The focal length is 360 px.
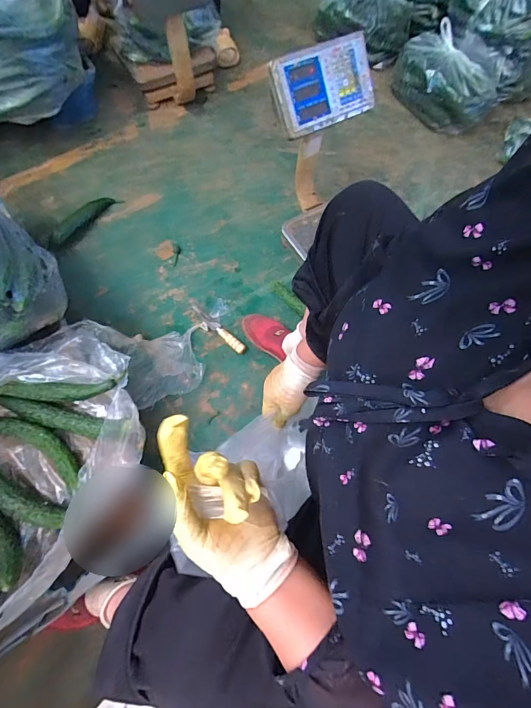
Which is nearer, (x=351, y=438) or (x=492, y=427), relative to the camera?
(x=492, y=427)

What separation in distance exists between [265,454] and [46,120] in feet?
4.119

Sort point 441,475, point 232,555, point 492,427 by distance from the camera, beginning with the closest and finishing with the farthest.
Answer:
point 492,427 < point 441,475 < point 232,555

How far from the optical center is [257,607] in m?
0.301

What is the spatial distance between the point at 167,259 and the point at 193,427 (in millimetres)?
500

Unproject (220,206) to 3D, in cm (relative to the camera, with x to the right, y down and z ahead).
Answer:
(-14.1, -46.5, 113.9)

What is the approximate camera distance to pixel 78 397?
688 millimetres

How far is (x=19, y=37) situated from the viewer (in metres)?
0.945

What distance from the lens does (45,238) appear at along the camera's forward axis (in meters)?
1.041

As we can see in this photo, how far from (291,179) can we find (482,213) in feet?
3.585

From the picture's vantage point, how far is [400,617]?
0.658ft

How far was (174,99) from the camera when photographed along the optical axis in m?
1.321

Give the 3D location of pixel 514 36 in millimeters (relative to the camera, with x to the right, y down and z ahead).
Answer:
(878, -1122, 1278)

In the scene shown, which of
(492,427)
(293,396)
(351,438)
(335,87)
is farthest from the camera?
(335,87)

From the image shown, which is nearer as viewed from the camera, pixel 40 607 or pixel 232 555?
pixel 232 555

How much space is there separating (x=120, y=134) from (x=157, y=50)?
0.293 meters

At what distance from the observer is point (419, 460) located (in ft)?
0.734

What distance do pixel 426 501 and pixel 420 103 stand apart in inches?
58.30

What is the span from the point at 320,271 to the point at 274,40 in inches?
62.97

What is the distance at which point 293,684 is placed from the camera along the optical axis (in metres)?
0.279

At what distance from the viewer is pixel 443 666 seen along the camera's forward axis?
172 millimetres

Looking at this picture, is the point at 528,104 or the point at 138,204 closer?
the point at 138,204

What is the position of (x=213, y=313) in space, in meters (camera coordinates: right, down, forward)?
(-0.139, -0.109, 0.974)
